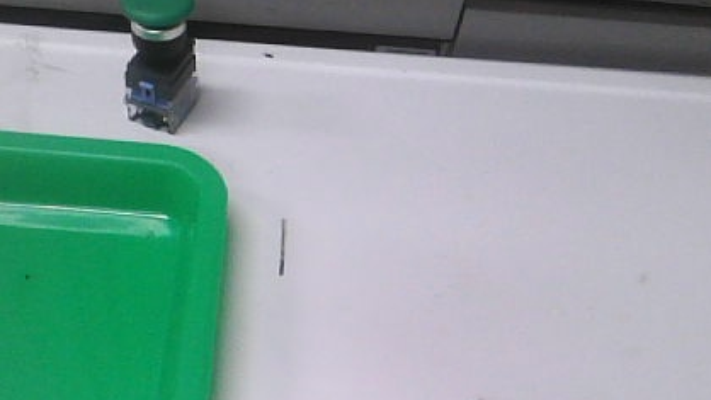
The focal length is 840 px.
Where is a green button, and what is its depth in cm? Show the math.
Position in the image: (159, 2)
Opposite edges: (121, 2), (193, 2)
Apparent size = 193 - 121 = 72 px
Physical size ≈ 3.6 cm
Distance from the camera = focal length · physical size / apparent size = 840 · 3.6 / 72 = 42.0 cm
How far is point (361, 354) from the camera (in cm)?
39.3
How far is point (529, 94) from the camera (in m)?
0.52
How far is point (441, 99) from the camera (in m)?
0.51
